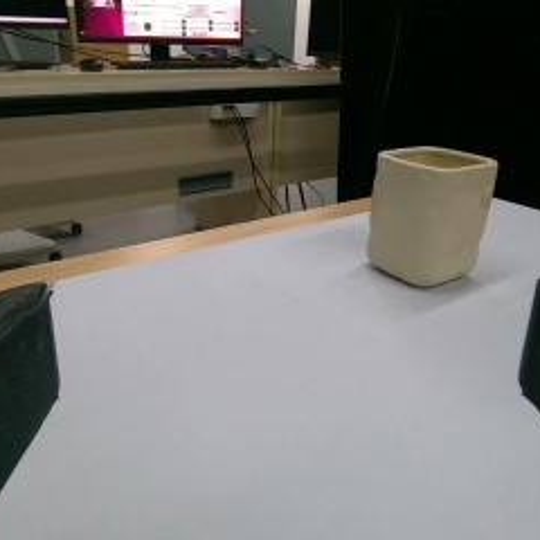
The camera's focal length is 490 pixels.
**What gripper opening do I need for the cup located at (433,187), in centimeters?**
9.8

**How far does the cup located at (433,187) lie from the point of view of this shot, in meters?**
0.393

